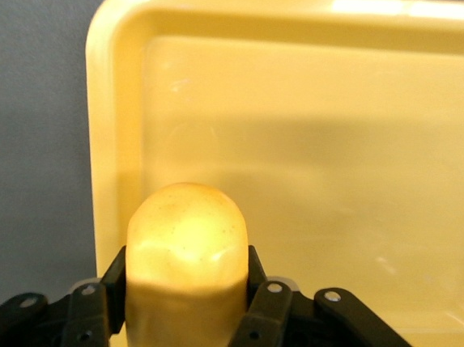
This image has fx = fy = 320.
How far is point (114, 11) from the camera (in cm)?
15.2
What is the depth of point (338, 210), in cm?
22.4
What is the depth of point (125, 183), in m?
0.18
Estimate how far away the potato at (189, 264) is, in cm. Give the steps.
Physical span ≈ 5.1 cm
Endpoints: (125, 264), (247, 264)
Span in pixels = 247 - 125 = 122 px
Distance from the camera = focal length * physical span / span in pixels = 320 * 5.1 / 122 = 13.4 cm
